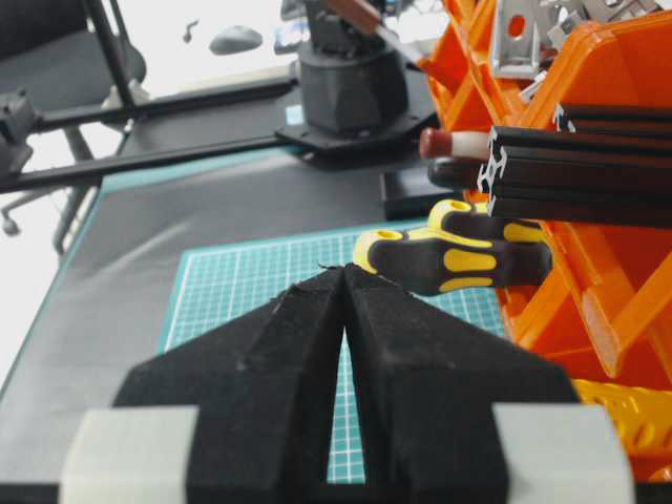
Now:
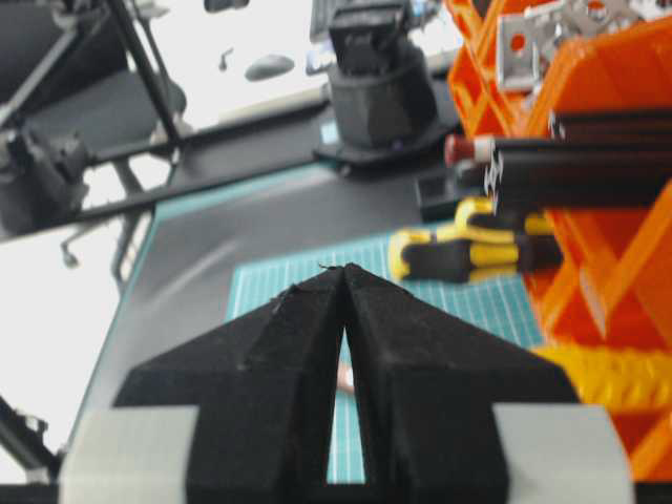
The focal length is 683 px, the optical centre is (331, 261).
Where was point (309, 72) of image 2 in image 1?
[277, 50]
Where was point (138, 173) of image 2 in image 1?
[87, 140]
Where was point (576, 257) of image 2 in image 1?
[579, 277]
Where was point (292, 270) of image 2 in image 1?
[244, 258]
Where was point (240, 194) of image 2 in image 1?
[195, 172]
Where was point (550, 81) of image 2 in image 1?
[558, 69]
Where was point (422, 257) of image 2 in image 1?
[391, 256]
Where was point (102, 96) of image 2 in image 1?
[58, 57]
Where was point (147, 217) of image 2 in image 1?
[93, 188]
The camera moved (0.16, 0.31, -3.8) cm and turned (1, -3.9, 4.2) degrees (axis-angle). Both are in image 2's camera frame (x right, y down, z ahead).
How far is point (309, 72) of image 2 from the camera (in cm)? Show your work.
In image 1: (277, 50)
Lens distortion: small
With the camera's turn undone = (277, 50) rotated by (-1, 3.9, -4.2) degrees = (309, 67)
Disparity in y = 67 - 72 = -5 px, too small to triangulate
Depth by eye ≈ 109.7 cm
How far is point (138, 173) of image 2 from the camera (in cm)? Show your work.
In image 1: (87, 140)
Lens distortion: small
With the camera's turn undone = (87, 140) rotated by (-1, 3.9, -4.2) degrees = (131, 171)
Disparity in x = 131 - 138 = -7 px, too small to triangulate
Depth by eye ≈ 90.0 cm
